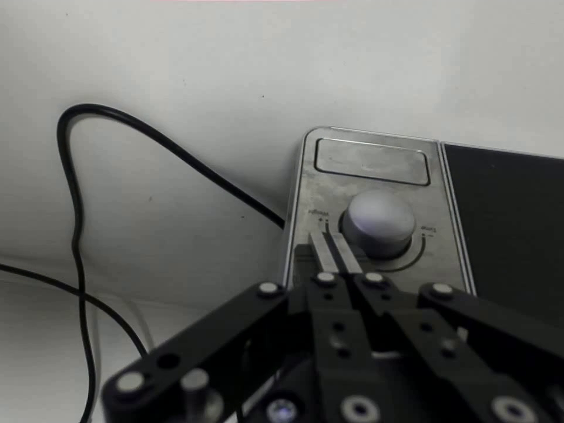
Question: how long is the flat rectangular button
Answer: That's around 6.1 cm.

Question: In this picture, how far from the camera is the flat rectangular button?
Answer: Depth: 21.8 cm.

Question: How distant is the round silver knob seen at (380, 220) from the flat rectangular button seen at (371, 161)?
Answer: My estimate is 5.3 cm.

